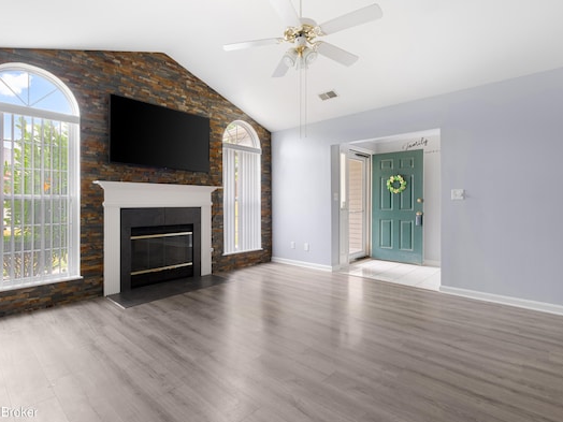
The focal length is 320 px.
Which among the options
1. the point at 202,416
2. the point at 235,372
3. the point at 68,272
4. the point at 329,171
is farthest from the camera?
the point at 329,171

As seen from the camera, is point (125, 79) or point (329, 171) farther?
point (329, 171)

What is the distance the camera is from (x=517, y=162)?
3753 mm

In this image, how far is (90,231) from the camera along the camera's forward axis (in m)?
3.78

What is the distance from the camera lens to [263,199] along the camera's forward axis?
20.0 ft

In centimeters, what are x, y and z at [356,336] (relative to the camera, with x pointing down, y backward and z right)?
(111, -288, 65)

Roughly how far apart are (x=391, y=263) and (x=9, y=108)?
6250mm

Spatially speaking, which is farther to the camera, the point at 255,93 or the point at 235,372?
the point at 255,93

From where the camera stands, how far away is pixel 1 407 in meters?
1.78

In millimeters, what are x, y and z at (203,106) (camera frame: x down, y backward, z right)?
(-1694, -5003, -1272)

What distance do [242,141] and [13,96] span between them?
339cm

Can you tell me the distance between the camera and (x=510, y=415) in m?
1.89

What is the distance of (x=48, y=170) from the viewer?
349cm

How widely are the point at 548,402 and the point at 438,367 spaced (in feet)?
1.91

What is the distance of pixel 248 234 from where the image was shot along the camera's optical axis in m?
5.85

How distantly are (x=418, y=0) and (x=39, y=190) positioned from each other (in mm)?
4353

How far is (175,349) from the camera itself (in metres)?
2.54

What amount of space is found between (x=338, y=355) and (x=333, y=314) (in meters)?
0.93

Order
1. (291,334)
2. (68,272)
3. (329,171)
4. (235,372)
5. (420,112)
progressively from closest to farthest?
(235,372) < (291,334) < (68,272) < (420,112) < (329,171)

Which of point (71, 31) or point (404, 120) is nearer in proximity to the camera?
point (71, 31)

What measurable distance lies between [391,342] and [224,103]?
434 cm

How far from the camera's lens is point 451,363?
2450mm

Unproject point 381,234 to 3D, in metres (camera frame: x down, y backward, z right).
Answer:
(0.47, -6.54, 2.01)
